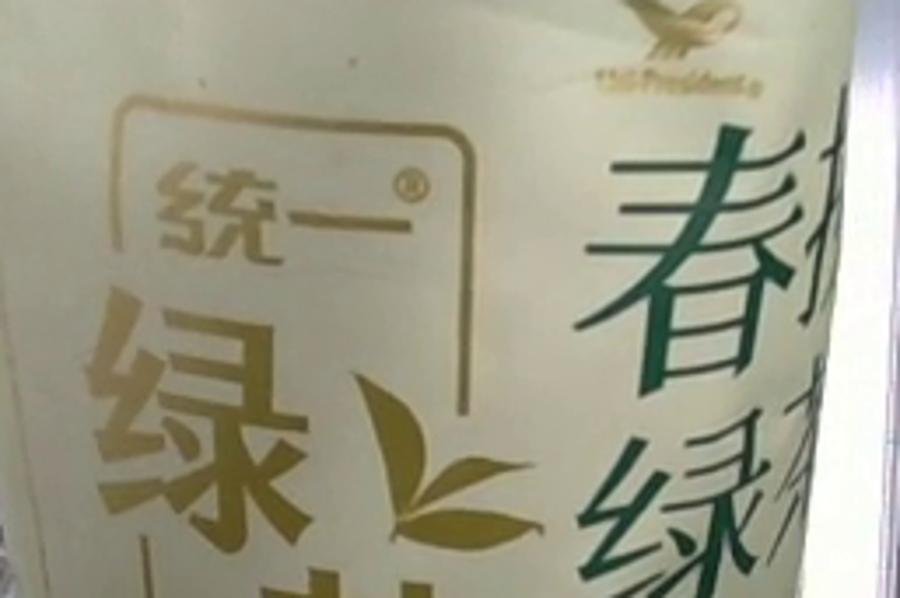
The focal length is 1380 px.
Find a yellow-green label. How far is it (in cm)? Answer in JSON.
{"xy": [397, 232], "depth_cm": 6.9}
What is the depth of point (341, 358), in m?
0.073
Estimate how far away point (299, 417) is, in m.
0.075
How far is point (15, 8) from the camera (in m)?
0.072
